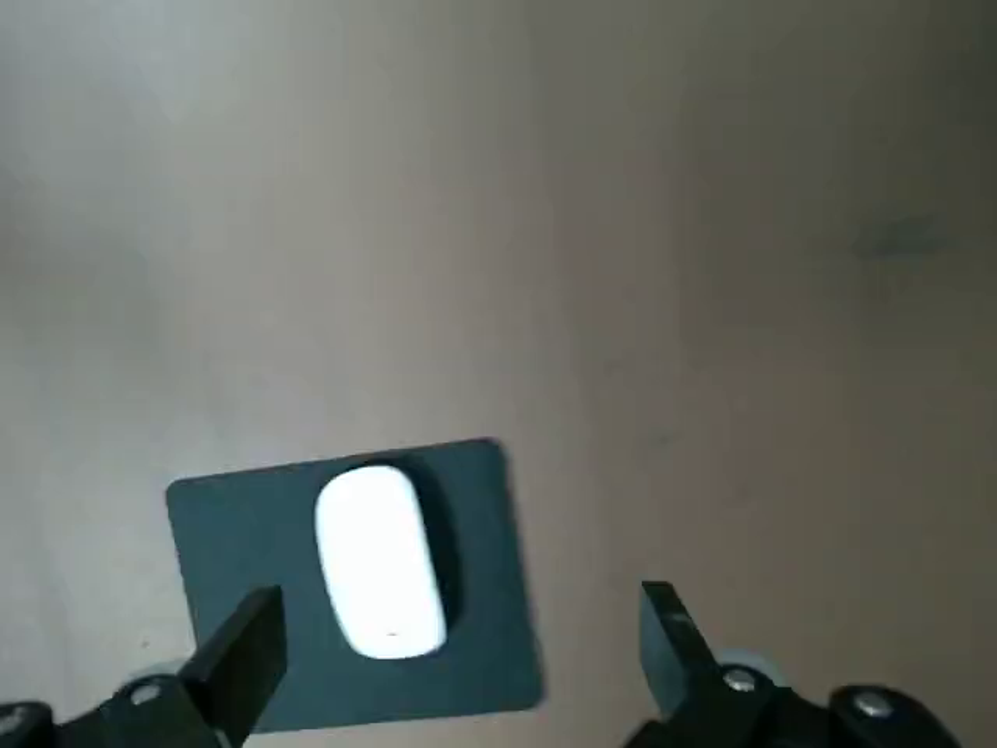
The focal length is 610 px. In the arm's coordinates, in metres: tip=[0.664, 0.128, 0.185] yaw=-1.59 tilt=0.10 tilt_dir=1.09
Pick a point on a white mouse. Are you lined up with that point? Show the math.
White mouse: pixel (376, 560)
Spot straight below the gripper: (514, 450)
Gap right in the picture ≈ -0.077 m
Gap up in the picture ≈ -0.060 m
Picture right, in the arm's axes = (cos(yaw), sin(yaw)) = (cos(-1.59), sin(-1.59)) = (-0.019, -1.000)
Picture up, in the arm's axes = (-sin(yaw), cos(yaw)) = (1.000, -0.019)
Move = gap right × picture right + gap up × picture up = -0.077 × (-0.019, -1.000) + (-0.060) × (1.000, -0.019) = (-0.059, 0.078) m
New position = tip + move = (0.664, 0.128) + (-0.059, 0.078) = (0.605, 0.206) m
Distance to move = √((-0.059)² + 0.078²) = 0.098 m
Lined up (within 0.02 m)? 0.098 ≥ 0.02, so no
